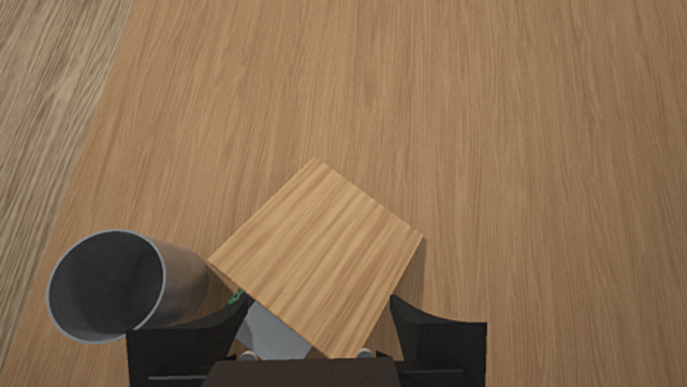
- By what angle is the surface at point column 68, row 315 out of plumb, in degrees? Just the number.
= 0
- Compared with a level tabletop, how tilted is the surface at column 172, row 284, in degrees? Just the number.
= 90
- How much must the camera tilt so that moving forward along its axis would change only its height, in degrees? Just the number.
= 17
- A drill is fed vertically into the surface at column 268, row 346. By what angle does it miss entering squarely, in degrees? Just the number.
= 0
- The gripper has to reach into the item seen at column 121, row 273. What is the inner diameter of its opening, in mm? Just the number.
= 72
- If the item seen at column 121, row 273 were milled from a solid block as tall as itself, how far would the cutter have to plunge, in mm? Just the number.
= 96
